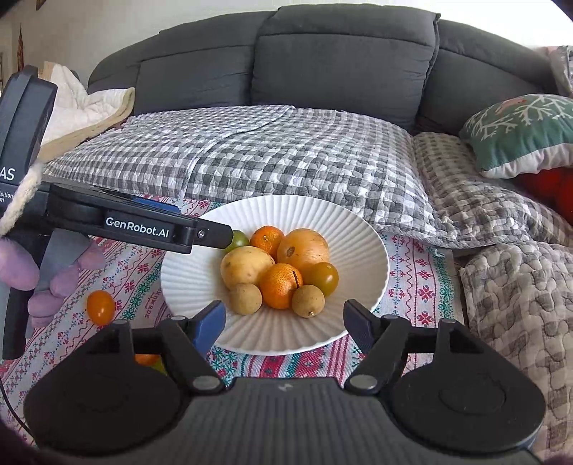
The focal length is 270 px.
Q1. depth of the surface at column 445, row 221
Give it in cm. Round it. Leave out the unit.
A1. 29

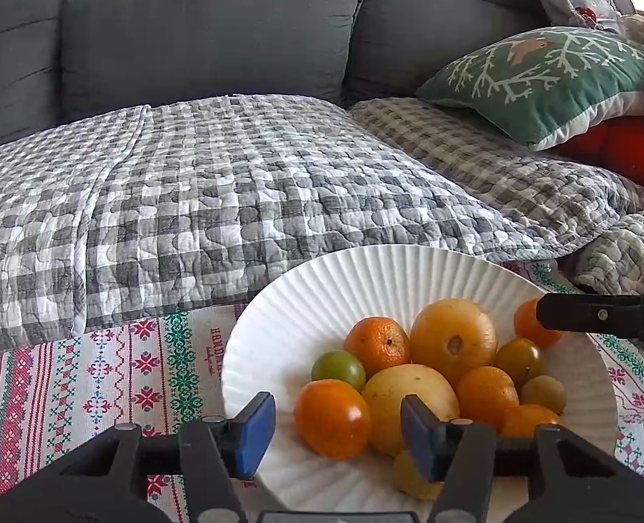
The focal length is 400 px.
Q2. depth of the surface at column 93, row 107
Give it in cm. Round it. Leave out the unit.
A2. 62

